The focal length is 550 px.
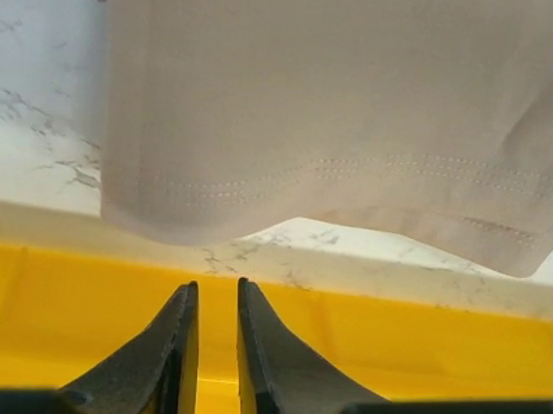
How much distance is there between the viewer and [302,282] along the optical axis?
246 millimetres

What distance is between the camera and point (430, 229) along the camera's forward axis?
0.222 meters

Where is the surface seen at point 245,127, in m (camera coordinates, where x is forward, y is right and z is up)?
(0.190, -0.011, 0.028)

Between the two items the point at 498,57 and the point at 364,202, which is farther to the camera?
the point at 364,202

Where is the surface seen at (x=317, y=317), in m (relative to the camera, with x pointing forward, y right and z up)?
(0.232, 0.017, -0.047)

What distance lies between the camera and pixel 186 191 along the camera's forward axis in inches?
8.05

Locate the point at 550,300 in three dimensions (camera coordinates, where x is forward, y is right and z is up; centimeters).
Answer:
(27.4, 13.2, -4.6)

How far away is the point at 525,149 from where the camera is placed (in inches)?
8.11

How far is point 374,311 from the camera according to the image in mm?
247

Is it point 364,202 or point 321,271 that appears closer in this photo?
point 364,202

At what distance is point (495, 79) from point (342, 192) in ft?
0.206

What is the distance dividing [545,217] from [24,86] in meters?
0.197

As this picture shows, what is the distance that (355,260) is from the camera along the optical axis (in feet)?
0.793

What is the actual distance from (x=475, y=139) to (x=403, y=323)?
8.9 cm

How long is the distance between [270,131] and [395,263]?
92mm

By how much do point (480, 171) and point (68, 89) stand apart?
0.149 m

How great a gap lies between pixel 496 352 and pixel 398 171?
10.4cm

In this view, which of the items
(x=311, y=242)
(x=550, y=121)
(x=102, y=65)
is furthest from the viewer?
(x=311, y=242)

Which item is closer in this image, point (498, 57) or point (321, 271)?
point (498, 57)

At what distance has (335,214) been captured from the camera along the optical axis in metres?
0.217

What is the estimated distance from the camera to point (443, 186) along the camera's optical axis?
0.692ft

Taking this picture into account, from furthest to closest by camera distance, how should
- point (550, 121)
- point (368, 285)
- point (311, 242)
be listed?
point (368, 285)
point (311, 242)
point (550, 121)

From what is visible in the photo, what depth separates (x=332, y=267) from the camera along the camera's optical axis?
0.242 meters
